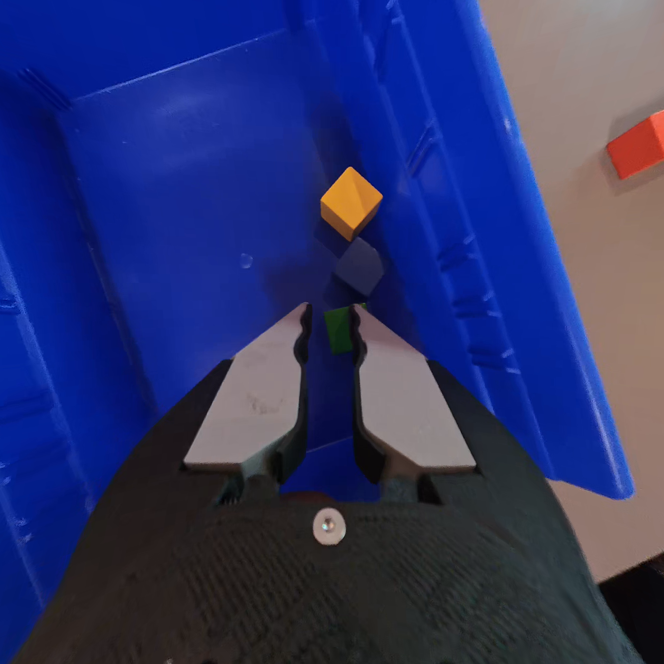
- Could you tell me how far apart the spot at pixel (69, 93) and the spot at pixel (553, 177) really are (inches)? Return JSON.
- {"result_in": 12.2}
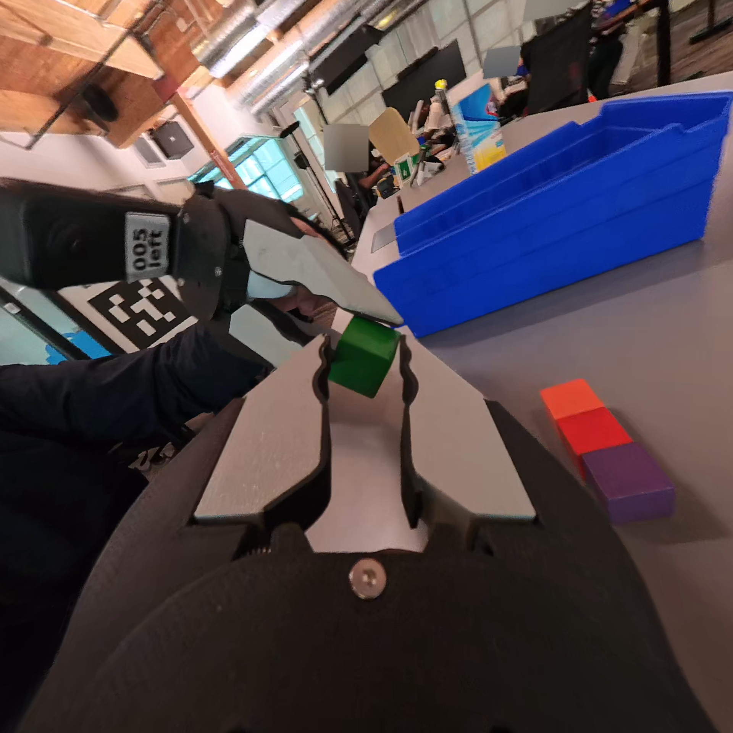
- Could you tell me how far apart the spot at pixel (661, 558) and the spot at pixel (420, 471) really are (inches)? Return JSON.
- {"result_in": 5.6}
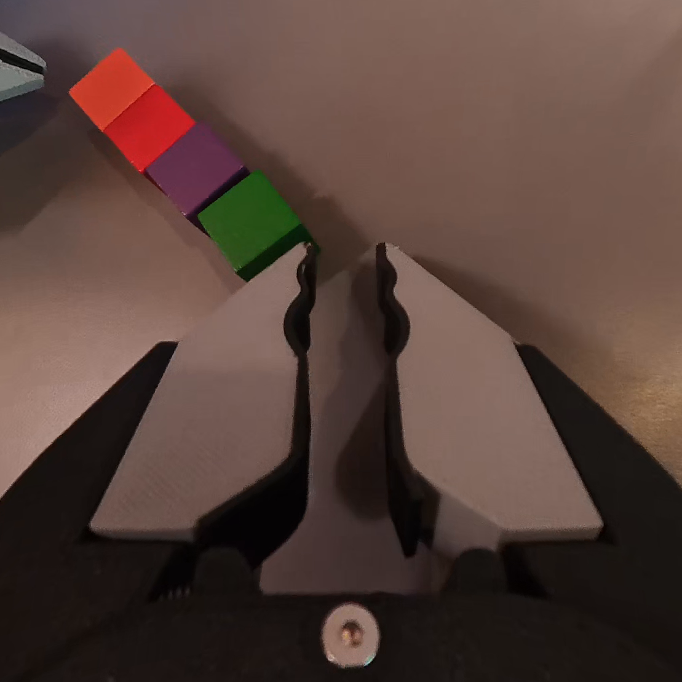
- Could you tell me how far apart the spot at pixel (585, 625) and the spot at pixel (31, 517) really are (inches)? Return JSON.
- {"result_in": 2.6}
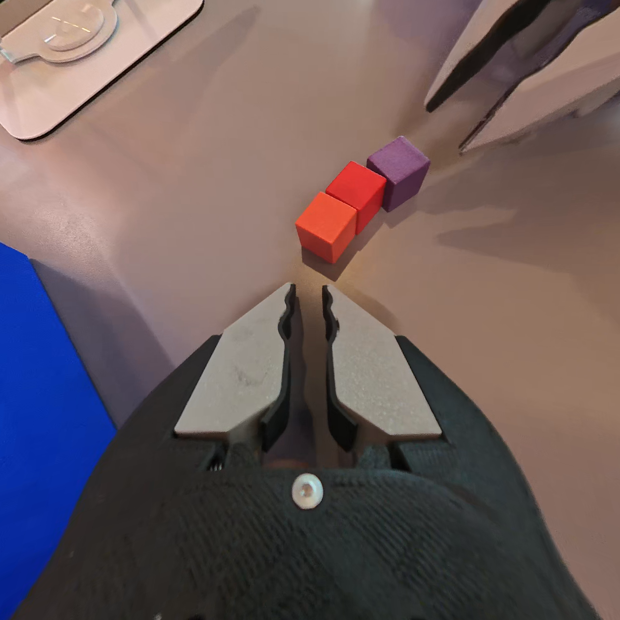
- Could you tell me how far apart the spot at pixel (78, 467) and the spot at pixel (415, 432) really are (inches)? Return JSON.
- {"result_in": 5.6}
